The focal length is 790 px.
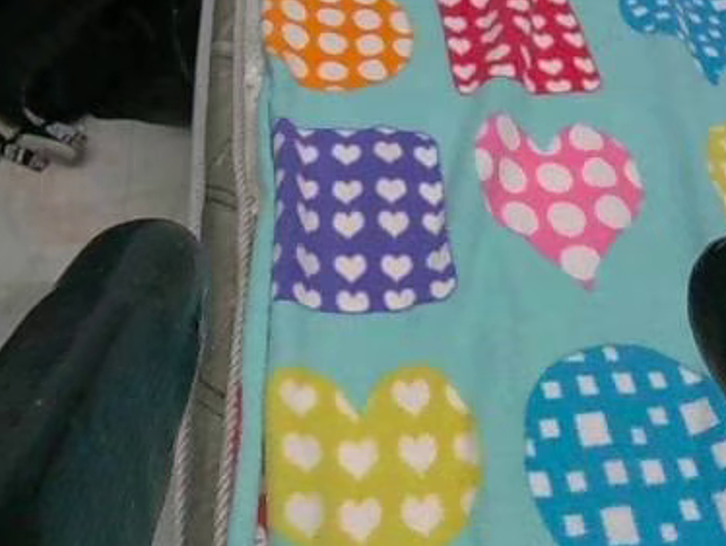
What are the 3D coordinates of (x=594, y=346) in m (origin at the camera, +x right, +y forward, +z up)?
(0.092, 0.309, -0.029)

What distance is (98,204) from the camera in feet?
2.242

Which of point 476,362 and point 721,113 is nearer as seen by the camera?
point 476,362

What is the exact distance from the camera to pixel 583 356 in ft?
1.004

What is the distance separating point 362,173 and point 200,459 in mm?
136

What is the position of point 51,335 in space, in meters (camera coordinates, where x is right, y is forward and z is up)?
(-0.028, 0.073, -0.005)

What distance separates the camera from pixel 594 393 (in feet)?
0.974

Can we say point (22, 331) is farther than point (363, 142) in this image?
No

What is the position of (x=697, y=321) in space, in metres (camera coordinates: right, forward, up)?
(0.045, 0.105, -0.007)

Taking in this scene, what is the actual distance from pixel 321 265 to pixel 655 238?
149 mm

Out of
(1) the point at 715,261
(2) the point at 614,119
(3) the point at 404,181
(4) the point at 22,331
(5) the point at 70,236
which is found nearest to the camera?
(4) the point at 22,331

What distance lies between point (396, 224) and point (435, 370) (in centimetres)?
6.9

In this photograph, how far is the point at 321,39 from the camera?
1.302 ft

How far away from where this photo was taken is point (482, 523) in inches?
10.49

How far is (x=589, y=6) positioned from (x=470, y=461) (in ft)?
0.953

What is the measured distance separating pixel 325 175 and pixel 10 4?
494mm

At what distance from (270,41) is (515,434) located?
0.223 m

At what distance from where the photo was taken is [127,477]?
78mm

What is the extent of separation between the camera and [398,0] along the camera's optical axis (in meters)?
0.424

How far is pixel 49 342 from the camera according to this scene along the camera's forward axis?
0.234 feet

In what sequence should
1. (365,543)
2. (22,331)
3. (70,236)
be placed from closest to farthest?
1. (22,331)
2. (365,543)
3. (70,236)

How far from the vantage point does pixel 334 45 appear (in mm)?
397

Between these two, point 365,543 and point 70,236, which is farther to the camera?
point 70,236
